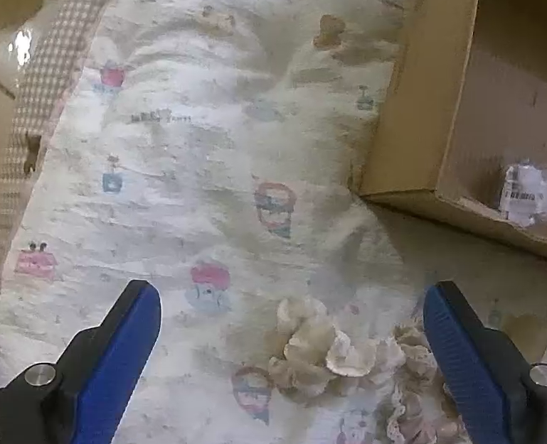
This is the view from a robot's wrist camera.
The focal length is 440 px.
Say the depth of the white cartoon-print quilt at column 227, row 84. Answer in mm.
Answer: Somewhere near 247mm.
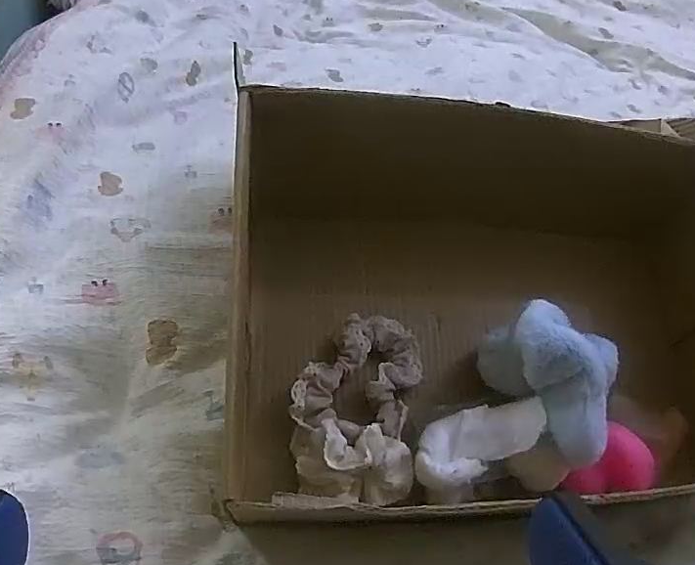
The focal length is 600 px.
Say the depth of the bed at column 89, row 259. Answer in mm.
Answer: Somewhere near 359mm.
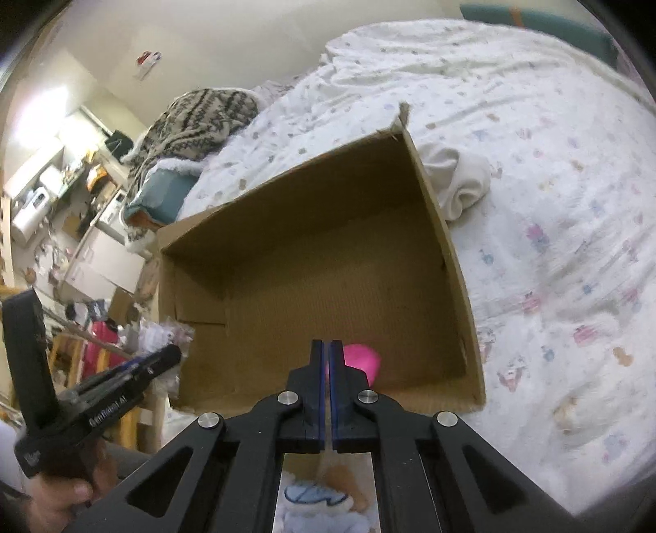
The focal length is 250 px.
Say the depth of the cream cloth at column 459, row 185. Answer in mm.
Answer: Somewhere near 213mm.
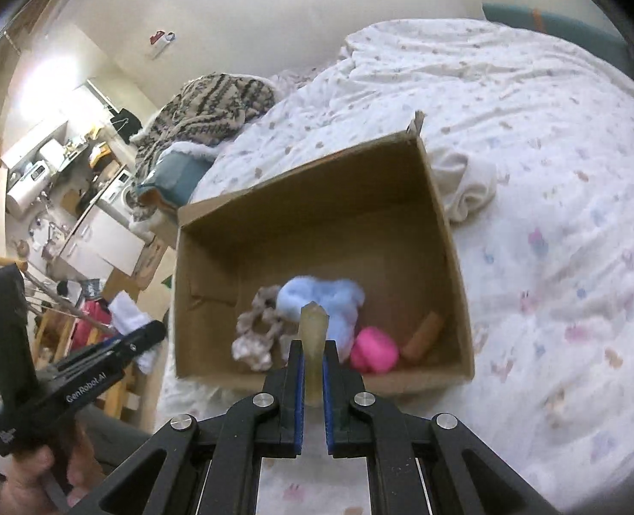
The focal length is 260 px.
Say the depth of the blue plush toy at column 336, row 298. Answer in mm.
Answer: Somewhere near 226mm.
